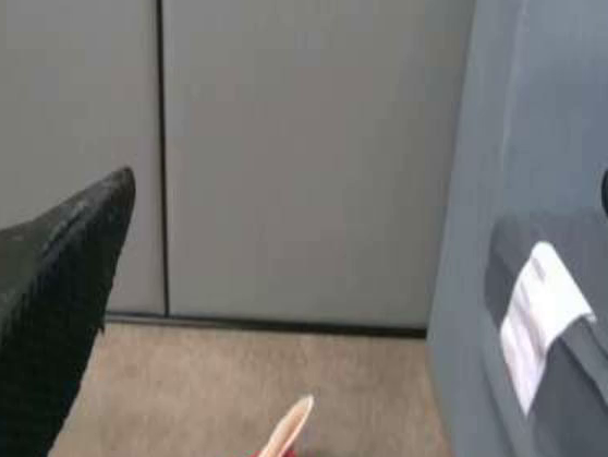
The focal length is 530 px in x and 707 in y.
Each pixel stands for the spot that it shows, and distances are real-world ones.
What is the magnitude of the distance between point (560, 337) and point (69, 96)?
648mm

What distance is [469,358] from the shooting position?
63.3 cm

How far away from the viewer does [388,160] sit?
780mm

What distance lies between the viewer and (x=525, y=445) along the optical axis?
1.425 feet

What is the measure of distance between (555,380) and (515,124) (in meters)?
0.25

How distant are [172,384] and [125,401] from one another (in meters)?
0.06

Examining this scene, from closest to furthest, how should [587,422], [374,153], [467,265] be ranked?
[587,422] < [467,265] < [374,153]

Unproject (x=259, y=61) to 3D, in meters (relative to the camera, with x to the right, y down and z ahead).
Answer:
(-0.061, -0.172, 0.718)

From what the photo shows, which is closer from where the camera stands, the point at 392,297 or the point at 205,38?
the point at 205,38

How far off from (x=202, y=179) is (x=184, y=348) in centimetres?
19.2

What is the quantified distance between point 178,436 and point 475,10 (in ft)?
1.82

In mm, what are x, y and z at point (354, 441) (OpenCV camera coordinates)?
(67, 209, 713)

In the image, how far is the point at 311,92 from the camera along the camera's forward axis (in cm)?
73.6

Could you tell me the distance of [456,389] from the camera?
67.7 cm

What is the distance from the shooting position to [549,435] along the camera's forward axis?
40.1 cm

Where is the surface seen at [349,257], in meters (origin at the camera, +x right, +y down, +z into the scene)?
(0.071, 0.034, 0.845)

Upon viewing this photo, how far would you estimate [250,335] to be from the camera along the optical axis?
850 millimetres

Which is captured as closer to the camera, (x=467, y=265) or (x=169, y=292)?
(x=467, y=265)

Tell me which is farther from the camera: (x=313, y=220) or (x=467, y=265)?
(x=313, y=220)

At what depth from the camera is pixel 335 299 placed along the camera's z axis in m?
0.88

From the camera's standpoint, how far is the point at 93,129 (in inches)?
29.58

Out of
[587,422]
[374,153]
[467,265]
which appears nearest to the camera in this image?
[587,422]

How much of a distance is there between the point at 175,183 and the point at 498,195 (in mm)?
453
